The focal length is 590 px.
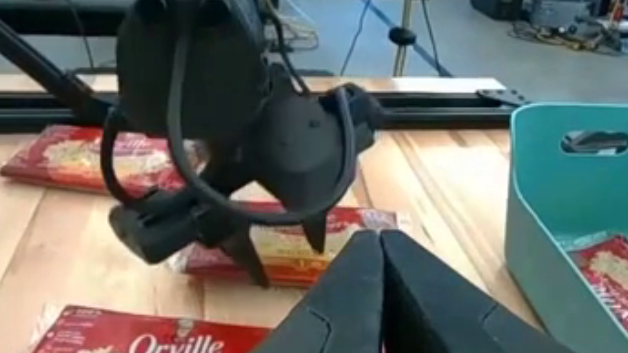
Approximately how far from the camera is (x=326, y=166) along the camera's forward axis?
0.313 meters

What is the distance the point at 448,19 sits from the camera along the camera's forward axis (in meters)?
4.206

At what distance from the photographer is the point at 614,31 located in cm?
377.0

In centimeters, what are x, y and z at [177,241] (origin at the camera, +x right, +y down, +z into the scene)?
(-7.4, 3.5, 32.3)

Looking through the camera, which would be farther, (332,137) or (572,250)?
(572,250)

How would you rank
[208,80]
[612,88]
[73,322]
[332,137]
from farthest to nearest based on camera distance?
[612,88] > [73,322] > [332,137] > [208,80]

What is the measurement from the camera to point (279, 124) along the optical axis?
31.6 cm

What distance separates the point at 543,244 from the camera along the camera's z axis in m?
0.380

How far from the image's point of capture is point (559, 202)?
0.475 meters

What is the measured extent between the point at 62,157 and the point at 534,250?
41.1cm

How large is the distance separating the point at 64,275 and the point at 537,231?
12.82 inches

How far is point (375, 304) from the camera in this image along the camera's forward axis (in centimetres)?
7.5

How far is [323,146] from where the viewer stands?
0.313 m

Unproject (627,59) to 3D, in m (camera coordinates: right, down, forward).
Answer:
(1.980, -0.742, 3.630)

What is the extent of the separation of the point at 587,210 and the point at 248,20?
356 mm

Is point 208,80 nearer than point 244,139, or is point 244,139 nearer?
point 208,80

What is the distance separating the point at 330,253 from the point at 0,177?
0.308 meters

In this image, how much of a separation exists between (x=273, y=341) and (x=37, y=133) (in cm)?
61.5

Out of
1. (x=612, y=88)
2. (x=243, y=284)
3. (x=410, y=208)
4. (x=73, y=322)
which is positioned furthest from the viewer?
(x=612, y=88)

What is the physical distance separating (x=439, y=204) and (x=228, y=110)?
330mm

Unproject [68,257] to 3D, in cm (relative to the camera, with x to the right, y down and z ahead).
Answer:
(-18.0, 5.9, 43.8)

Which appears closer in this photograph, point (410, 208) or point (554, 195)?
point (554, 195)

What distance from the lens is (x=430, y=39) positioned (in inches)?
143.45
